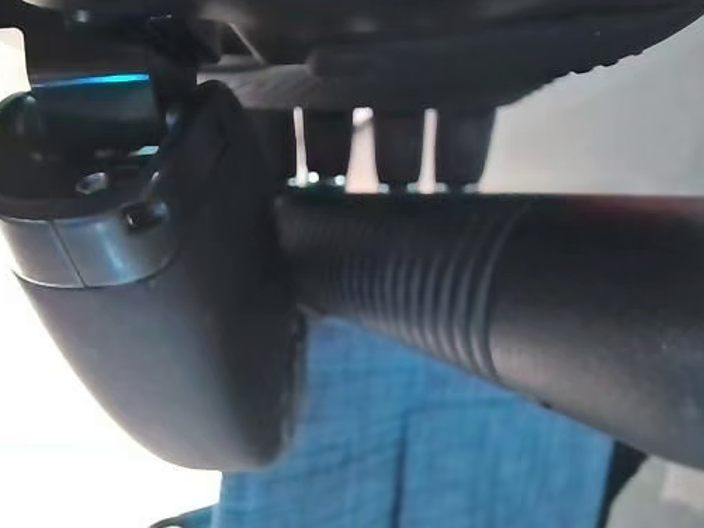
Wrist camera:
Of pixel x=162, y=125 and pixel x=330, y=159, which one is farther from the camera?

Pixel x=330, y=159

Guess how far pixel x=441, y=84 is from the lens.

78 mm

how far is pixel x=377, y=76 from pixel x=198, y=384 in real life

62 mm

Under 200 mm from the camera, pixel x=198, y=384? Answer yes or no.

Yes

Estimate how far from the lens pixel x=377, y=76 is.

73 mm

how about pixel x=439, y=305, is it farther than 30 mm from the camera
Answer yes or no.

Yes

